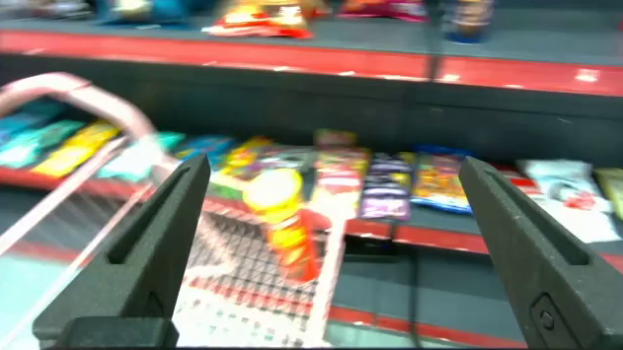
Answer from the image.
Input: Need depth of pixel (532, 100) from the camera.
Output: I'd estimate 82.1 cm.
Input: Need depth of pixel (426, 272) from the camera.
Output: I'd estimate 113.8 cm.
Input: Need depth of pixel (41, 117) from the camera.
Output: I'd estimate 111.0 cm.
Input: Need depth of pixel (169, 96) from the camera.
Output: I'd estimate 100.6 cm.
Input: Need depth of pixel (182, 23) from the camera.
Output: I'd estimate 63.7 cm.
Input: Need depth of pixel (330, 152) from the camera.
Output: I'd estimate 96.6 cm.
